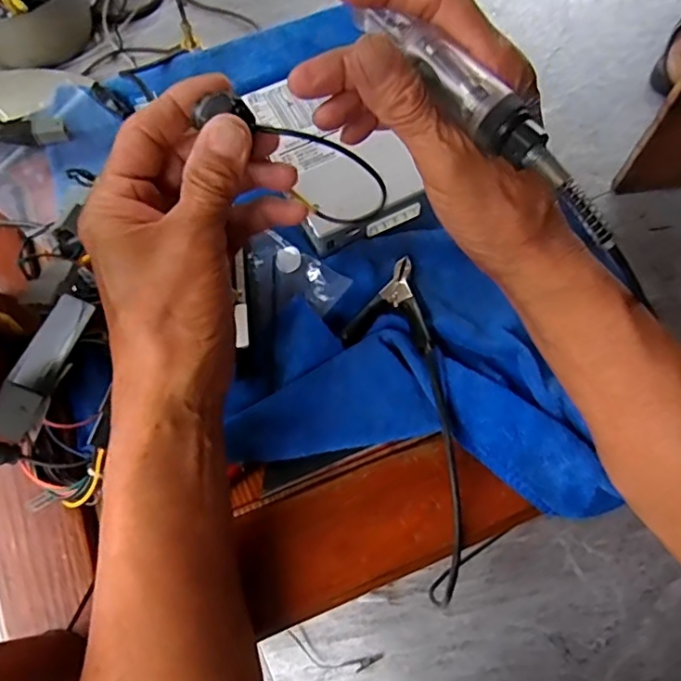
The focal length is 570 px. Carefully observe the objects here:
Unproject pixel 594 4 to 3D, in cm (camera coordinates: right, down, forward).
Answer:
(49.0, -64.8, 109.0)

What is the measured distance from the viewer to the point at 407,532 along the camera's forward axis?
0.323 m

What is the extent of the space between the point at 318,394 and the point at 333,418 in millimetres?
17

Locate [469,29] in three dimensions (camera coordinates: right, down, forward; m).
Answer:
(0.056, -0.135, 0.247)

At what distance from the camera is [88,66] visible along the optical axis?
3.383 feet

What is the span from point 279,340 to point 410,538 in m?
0.143

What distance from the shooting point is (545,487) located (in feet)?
1.067

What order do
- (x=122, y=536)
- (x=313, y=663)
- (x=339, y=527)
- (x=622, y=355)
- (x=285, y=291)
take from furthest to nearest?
(x=313, y=663) → (x=285, y=291) → (x=339, y=527) → (x=622, y=355) → (x=122, y=536)

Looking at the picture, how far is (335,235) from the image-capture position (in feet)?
1.266

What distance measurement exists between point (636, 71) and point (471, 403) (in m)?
0.937

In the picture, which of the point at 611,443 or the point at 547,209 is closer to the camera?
the point at 547,209

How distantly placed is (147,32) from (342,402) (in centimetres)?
98.6

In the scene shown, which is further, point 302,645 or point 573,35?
point 573,35

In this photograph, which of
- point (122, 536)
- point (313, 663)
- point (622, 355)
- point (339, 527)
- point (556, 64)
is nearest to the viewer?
point (122, 536)

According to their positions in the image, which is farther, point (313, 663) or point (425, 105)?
point (313, 663)

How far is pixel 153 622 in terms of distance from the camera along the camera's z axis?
9.69 inches

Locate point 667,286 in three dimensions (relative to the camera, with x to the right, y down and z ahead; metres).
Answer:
(0.487, -0.081, 0.838)

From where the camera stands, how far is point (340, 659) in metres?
0.669

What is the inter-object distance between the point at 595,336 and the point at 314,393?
0.160 m

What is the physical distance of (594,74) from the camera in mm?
998

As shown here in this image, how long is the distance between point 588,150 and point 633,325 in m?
0.784

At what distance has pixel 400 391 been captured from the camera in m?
0.348

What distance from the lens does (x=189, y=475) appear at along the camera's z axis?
0.264 meters
